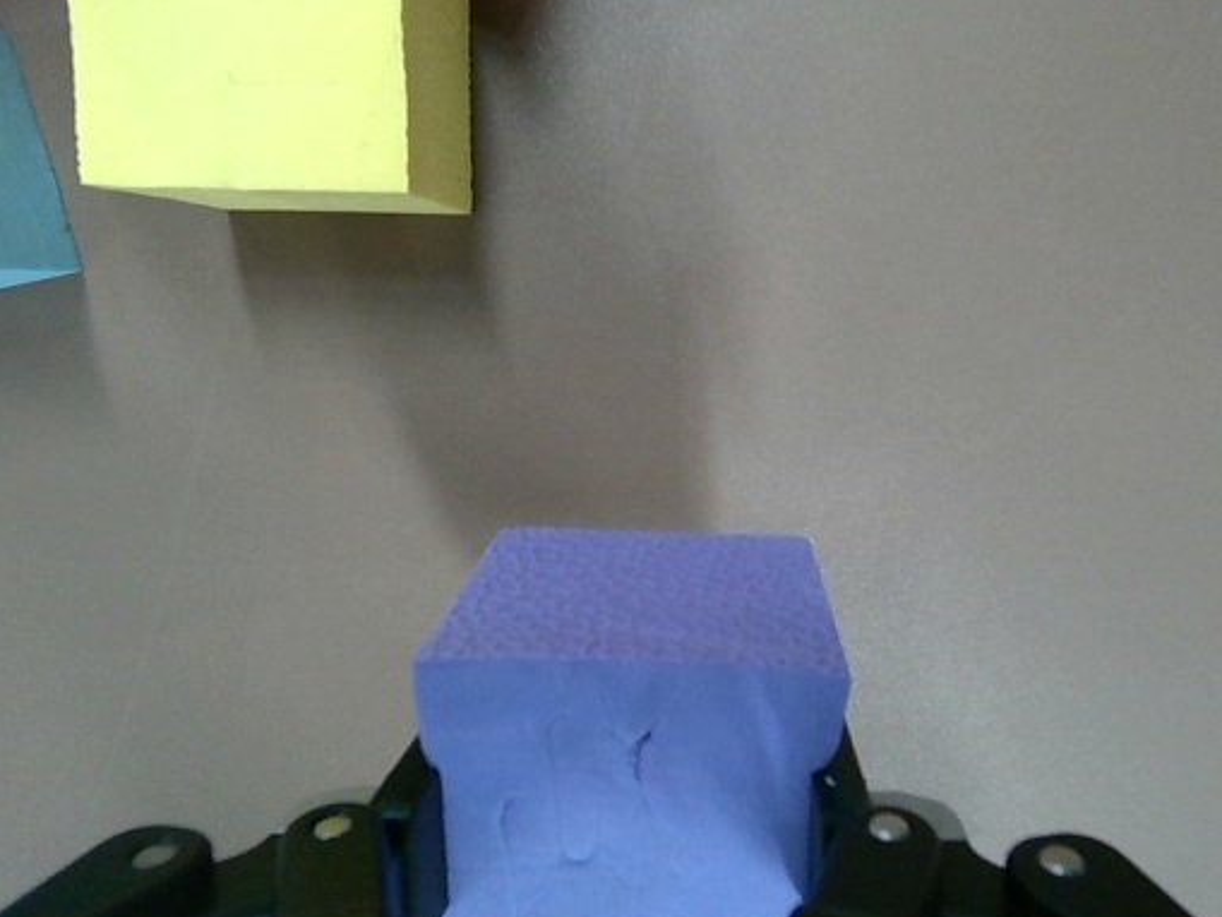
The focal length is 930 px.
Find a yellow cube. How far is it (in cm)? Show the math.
Position in the image: (260, 30)
Edges: (71, 24), (470, 33)
Size in pixels = √((470 - 71)² + (33 - 24)²) = 399 px
Actual size ≈ 8.0 cm
Distance = focal length × actual size / size in pixels = 930 × 8.0 / 399 = 18.6 cm
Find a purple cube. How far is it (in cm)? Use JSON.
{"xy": [635, 788], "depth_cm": 12.7}
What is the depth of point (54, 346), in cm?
23.9
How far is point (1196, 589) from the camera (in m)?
0.258
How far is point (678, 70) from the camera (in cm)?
23.3
